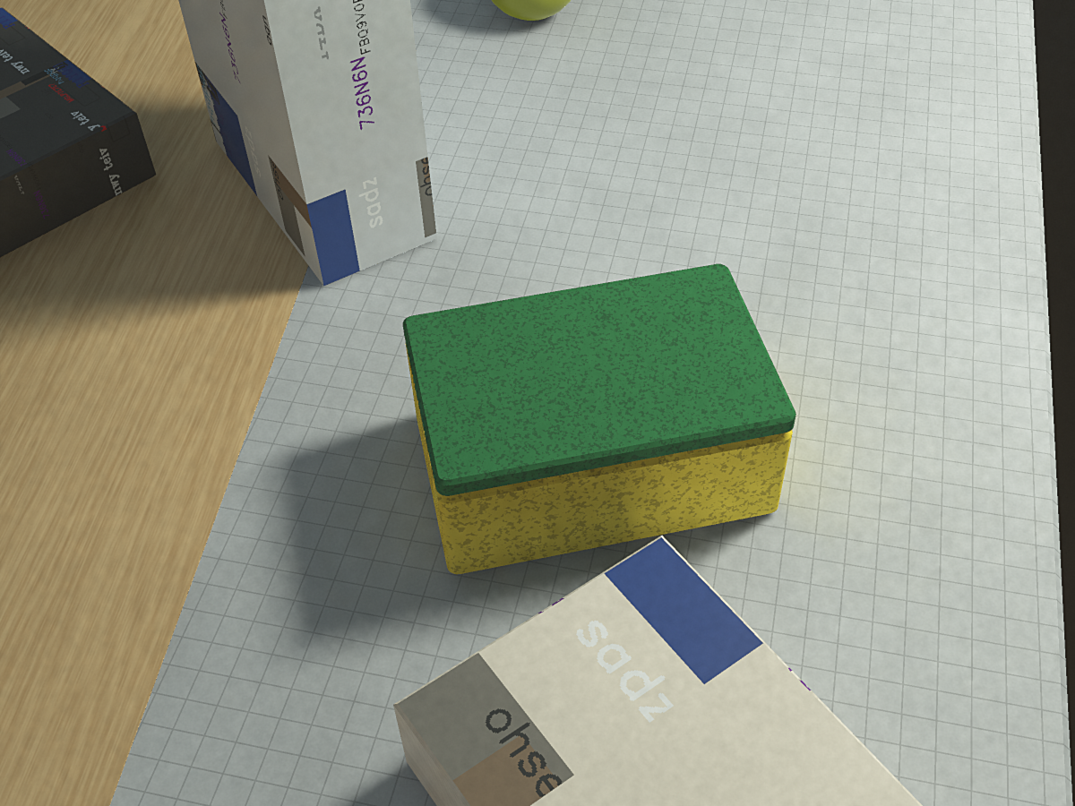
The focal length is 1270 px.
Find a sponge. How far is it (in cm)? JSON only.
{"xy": [596, 416], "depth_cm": 31.4}
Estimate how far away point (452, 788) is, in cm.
26.3
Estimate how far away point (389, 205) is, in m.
0.398
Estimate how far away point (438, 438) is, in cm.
31.0
